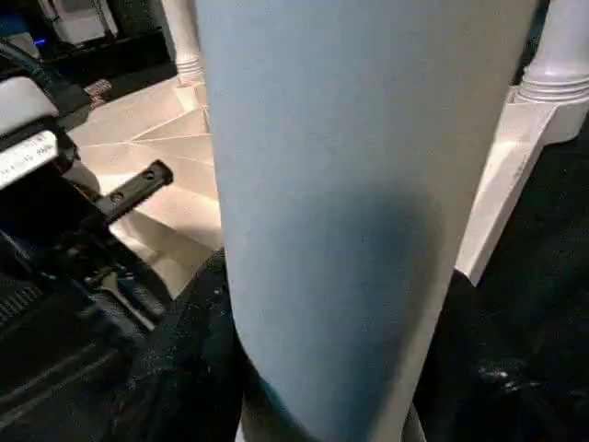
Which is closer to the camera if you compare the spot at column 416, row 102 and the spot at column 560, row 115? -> The spot at column 416, row 102
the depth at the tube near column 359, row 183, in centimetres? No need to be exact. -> About 5 cm
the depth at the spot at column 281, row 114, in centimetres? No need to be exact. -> About 5 cm
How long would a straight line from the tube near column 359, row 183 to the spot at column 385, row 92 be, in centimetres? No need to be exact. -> About 1 cm
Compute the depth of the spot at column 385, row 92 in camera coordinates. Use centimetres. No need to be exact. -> About 4 cm
